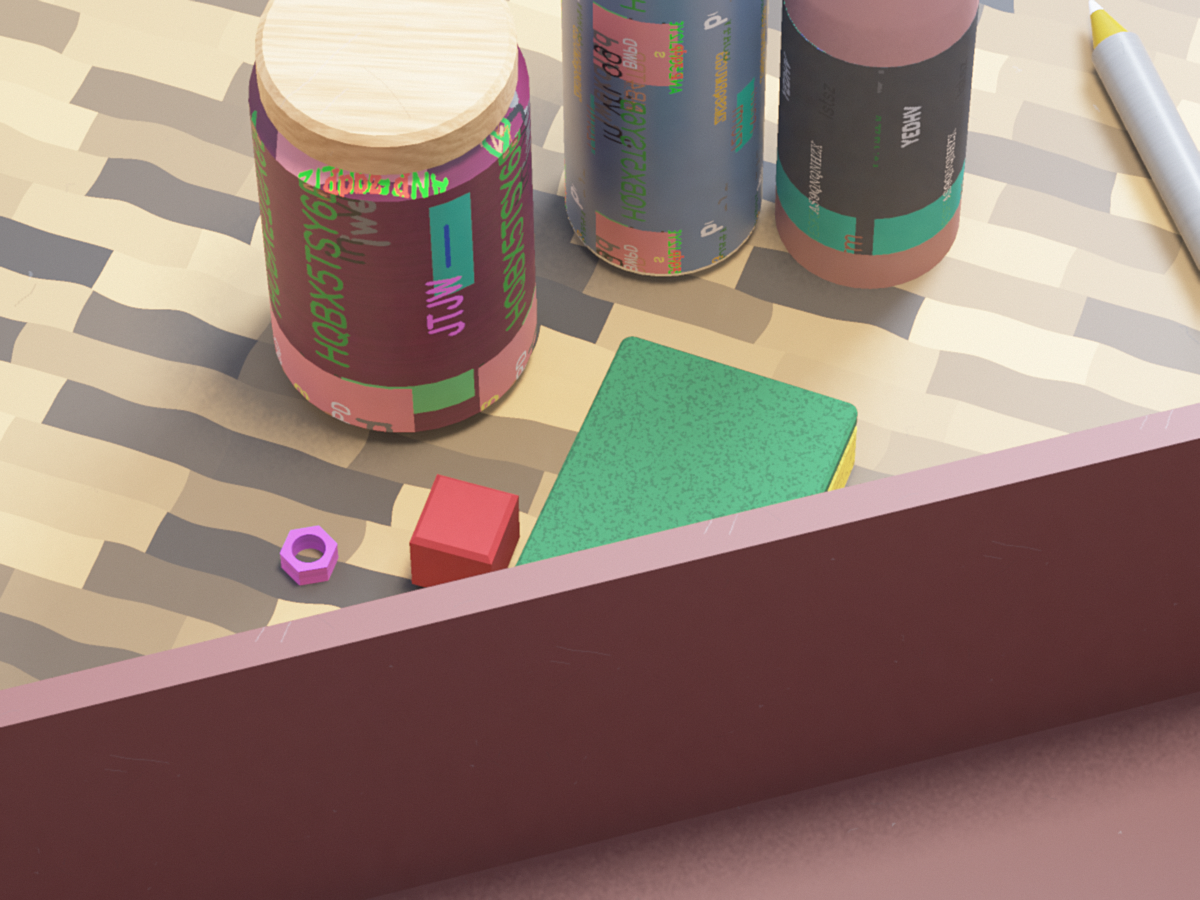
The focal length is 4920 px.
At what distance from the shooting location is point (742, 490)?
4.090 feet

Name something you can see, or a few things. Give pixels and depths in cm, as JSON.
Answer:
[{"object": "jar", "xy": [396, 204], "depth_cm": 120.0}]

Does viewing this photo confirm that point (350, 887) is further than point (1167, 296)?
No

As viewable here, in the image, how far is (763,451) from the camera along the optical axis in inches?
49.34

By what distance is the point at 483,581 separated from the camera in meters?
1.119

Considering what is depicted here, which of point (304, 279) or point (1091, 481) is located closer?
point (1091, 481)

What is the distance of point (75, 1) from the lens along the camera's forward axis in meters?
1.371

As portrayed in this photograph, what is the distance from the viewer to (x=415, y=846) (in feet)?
3.909

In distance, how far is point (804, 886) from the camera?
120.7cm

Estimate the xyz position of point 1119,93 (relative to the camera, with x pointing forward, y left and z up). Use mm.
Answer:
(1336, -141, 97)

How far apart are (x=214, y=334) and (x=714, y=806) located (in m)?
0.198

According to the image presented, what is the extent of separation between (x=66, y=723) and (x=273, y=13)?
0.201 meters

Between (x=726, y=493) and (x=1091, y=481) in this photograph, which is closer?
(x=1091, y=481)

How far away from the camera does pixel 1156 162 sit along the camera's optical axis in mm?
1322

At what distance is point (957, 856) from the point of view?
1211 millimetres

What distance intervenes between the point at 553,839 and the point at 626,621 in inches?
3.67

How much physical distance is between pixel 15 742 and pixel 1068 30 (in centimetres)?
41.0

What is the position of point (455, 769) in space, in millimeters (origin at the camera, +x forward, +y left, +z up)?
(1167, 34, -76)
